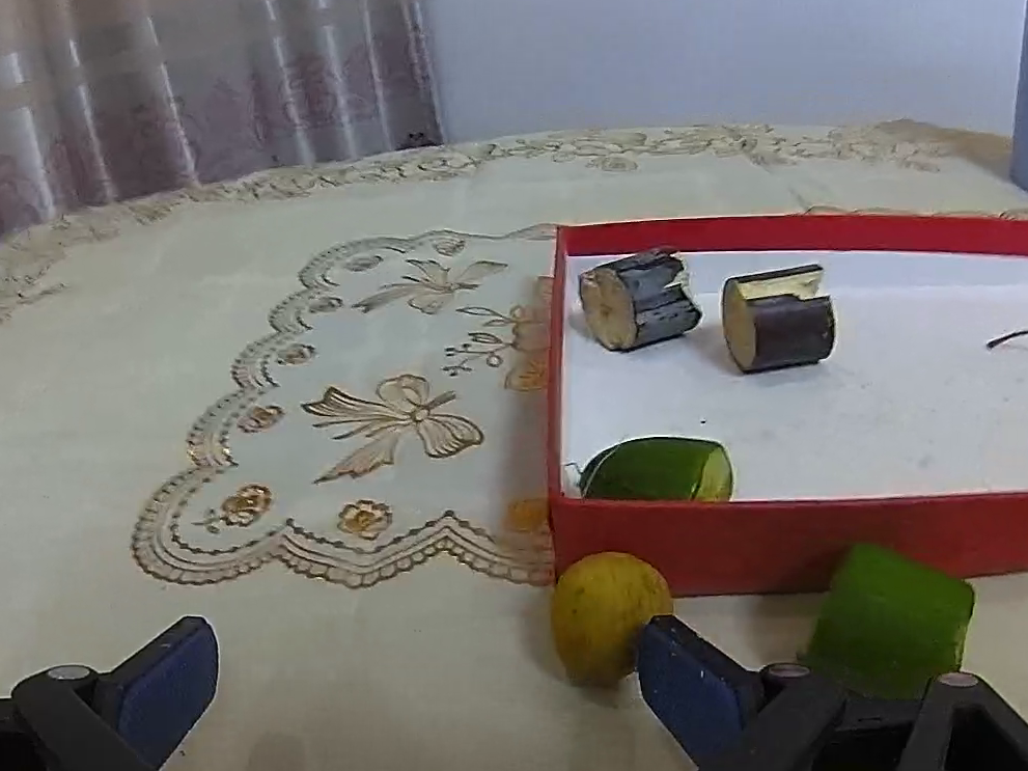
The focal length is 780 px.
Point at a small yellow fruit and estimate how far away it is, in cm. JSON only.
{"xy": [605, 597], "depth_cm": 16.0}
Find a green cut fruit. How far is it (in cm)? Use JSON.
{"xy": [651, 466], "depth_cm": 19.1}
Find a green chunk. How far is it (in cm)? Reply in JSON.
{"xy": [893, 621], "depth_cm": 14.1}
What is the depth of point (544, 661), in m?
0.182
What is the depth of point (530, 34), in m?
1.151
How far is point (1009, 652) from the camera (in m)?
0.150
